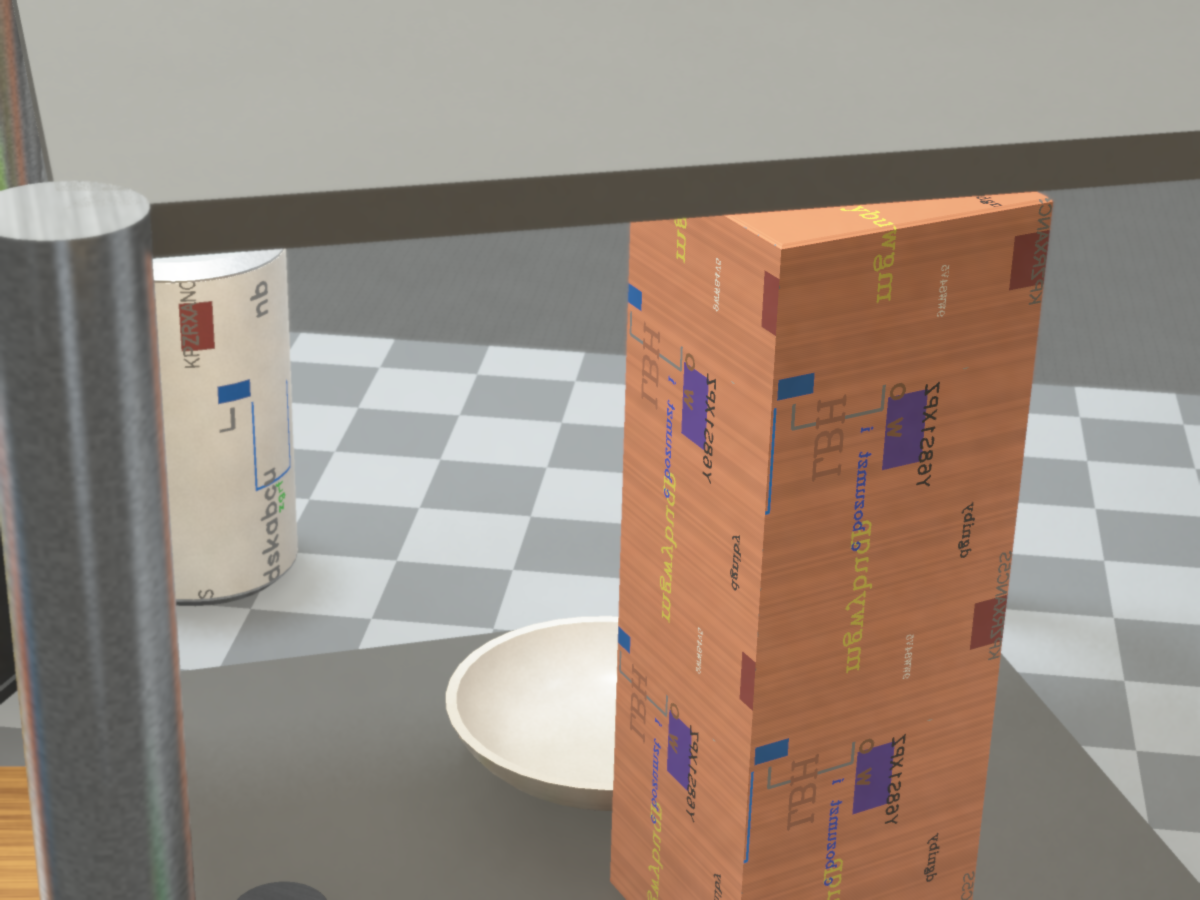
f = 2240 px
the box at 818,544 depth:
50.5 cm
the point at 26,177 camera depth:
61.0 cm
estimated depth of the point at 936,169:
28.8 cm
